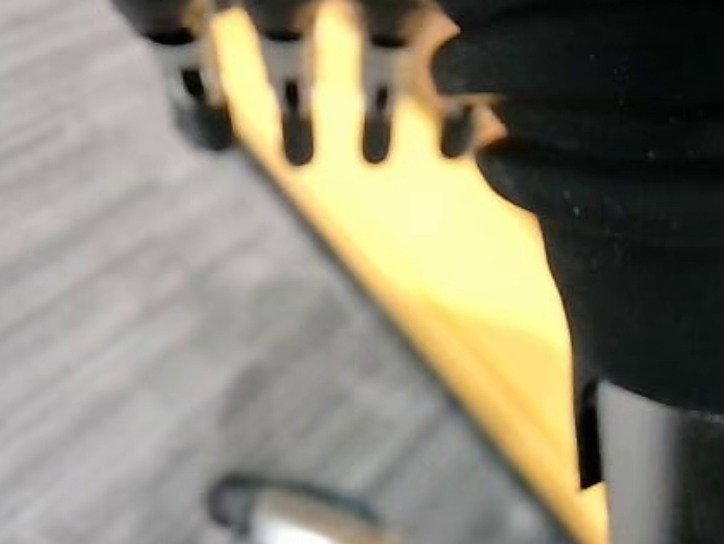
Of the surface at (76, 70) and the surface at (709, 202), which lies nearer to the camera?
the surface at (709, 202)

Taking depth into account, what's the distance between the surface at (94, 401) and the surface at (84, 289)? No need to be exact.
0.13 metres

Compute the norm of the vector from the surface at (709, 202) to the surface at (9, 337). No need to be exact.
0.64 metres

how far away is the surface at (237, 360) from the camera in this shot
No need to be exact.
0.59 metres

